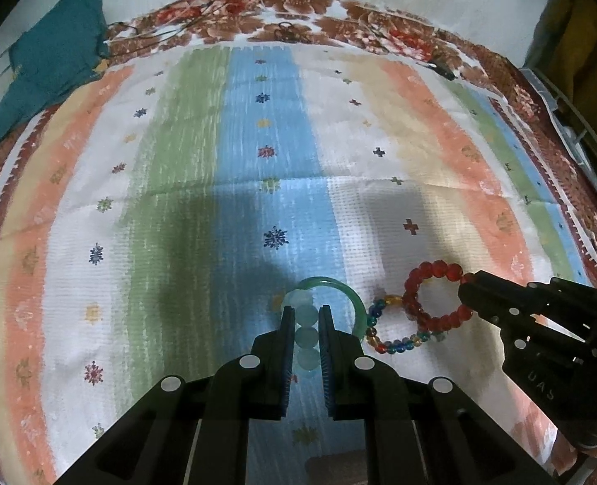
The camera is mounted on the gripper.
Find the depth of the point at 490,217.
Approximately 28.6 cm

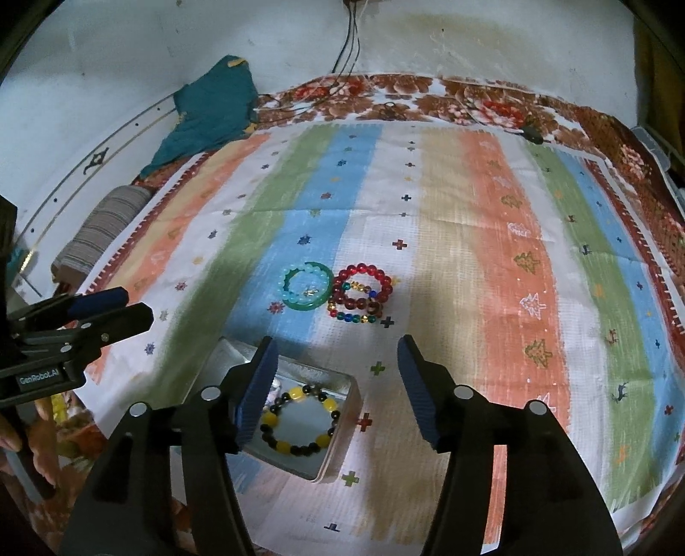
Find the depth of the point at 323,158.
Approximately 54.2 cm

